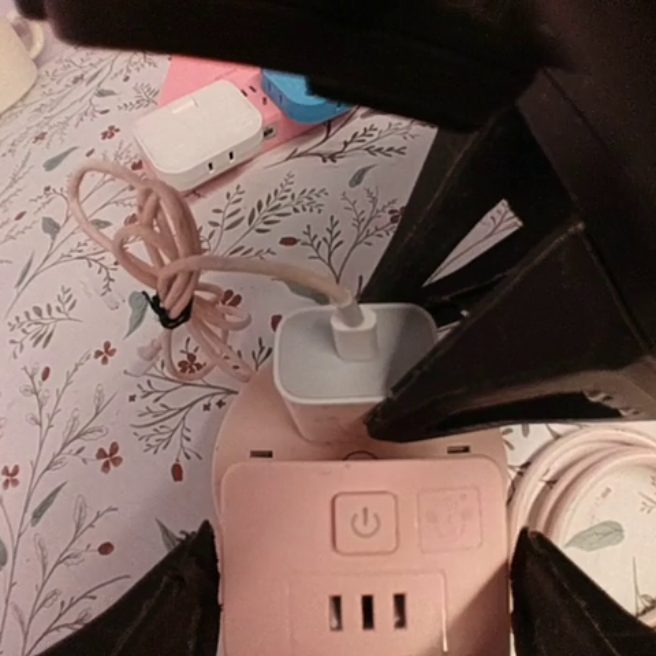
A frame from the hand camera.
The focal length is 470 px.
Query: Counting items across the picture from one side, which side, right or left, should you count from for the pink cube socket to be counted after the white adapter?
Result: left
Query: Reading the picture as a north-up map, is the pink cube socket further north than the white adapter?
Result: no
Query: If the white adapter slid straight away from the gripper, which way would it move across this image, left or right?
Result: left
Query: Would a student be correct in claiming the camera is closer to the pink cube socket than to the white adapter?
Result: yes
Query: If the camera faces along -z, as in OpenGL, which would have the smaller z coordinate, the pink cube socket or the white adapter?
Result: the white adapter
